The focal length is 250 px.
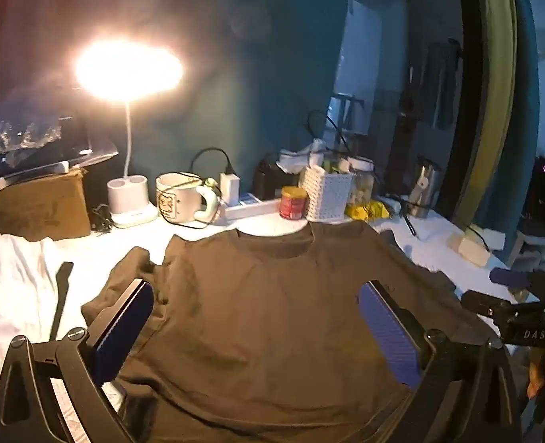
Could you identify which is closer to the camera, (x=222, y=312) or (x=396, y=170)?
(x=222, y=312)

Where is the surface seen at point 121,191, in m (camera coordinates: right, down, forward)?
(-0.305, -0.059, 0.422)

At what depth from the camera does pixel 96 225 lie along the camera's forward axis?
382mm

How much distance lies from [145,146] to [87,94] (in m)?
0.172

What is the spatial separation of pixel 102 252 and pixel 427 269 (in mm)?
595

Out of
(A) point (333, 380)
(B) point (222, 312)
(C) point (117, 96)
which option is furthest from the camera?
(C) point (117, 96)

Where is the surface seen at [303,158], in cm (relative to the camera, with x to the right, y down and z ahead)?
(7.1, -14.1, 53.1)

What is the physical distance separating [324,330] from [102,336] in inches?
11.00

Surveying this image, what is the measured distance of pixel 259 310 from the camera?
0.306m

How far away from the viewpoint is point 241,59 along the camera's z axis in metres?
0.377

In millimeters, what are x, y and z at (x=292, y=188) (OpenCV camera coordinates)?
(46, -75, 550)

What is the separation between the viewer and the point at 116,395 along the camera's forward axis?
0.161 m

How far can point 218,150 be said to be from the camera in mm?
505

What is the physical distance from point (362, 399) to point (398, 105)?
0.778 metres

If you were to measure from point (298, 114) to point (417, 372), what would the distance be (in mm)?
533

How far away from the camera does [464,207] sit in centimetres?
82.2

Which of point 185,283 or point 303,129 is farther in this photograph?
point 303,129

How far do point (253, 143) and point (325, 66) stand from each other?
0.237 m

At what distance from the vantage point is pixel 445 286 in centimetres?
33.7

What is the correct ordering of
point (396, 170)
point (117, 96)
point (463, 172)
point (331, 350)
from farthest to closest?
point (463, 172) → point (396, 170) → point (117, 96) → point (331, 350)

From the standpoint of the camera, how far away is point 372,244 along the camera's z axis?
43.4 cm

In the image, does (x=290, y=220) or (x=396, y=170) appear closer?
(x=290, y=220)

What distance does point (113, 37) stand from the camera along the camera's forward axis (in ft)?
0.855
